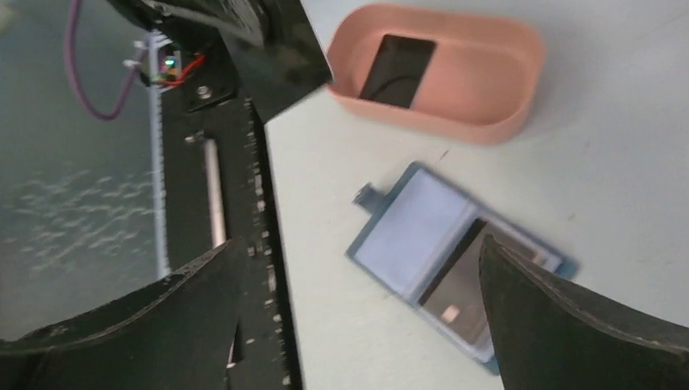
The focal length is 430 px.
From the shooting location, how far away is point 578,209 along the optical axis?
326 mm

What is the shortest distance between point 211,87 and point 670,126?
1.455ft

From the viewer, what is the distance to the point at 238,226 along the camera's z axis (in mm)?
438

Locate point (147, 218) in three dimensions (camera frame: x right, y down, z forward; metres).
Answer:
(-0.214, 0.025, 0.482)

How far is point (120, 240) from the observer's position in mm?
487

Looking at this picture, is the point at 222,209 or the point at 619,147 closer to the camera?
the point at 619,147

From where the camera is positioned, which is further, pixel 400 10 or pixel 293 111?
pixel 293 111

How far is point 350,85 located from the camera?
0.430 m

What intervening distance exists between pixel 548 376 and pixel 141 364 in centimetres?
8.3

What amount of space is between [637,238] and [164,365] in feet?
1.092

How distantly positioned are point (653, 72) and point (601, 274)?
17.0 centimetres

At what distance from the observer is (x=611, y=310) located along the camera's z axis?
8.3 cm

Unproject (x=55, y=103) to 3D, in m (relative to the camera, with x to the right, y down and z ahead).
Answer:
(-0.390, -0.124, 0.603)

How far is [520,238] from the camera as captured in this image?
0.328 metres

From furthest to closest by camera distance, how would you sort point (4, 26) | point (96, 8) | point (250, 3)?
1. point (4, 26)
2. point (96, 8)
3. point (250, 3)

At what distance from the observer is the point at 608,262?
30.9 cm

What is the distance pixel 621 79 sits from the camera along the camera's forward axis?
34.1cm

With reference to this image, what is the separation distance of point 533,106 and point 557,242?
11.8 centimetres

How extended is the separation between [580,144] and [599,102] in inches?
1.56

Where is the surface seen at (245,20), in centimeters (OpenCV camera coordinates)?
(-3.8, -6.7, 16.8)

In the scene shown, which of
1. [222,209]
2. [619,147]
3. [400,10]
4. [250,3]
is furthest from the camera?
[222,209]

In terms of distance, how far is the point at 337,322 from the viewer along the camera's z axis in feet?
1.225

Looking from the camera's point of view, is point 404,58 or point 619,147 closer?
point 619,147
